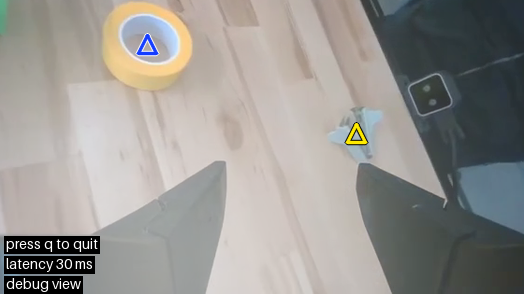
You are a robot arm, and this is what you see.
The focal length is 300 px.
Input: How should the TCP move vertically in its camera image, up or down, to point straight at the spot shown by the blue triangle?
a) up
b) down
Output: a) up
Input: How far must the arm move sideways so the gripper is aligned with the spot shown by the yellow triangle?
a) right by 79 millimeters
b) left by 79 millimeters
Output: a) right by 79 millimeters
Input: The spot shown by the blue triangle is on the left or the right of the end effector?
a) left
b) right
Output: a) left
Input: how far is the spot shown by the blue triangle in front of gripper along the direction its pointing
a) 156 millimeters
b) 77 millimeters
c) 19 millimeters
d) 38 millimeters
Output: a) 156 millimeters
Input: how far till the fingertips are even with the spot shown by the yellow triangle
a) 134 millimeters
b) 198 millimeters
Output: b) 198 millimeters
